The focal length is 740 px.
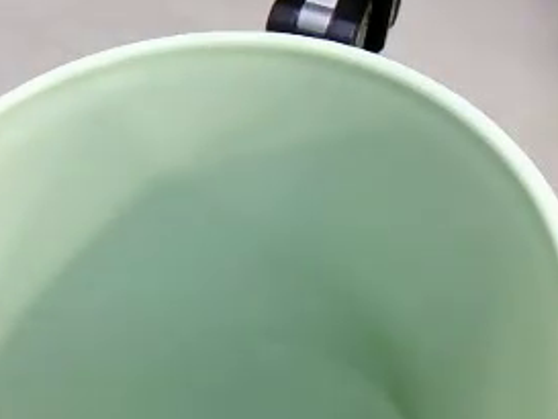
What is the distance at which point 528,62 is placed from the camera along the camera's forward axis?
7.977ft

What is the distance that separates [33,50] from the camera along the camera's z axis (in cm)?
199.0

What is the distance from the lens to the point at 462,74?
90.22 inches

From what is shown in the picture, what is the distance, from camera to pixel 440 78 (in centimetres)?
225.0
